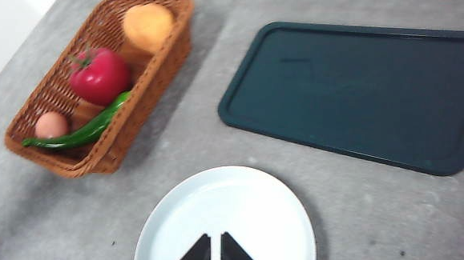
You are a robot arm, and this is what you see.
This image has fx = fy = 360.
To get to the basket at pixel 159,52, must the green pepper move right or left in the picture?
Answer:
right
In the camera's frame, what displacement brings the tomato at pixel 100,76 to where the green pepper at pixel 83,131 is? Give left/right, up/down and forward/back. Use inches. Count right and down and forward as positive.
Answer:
-0.7, +2.9, -0.4
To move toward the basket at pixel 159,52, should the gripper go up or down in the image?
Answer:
up
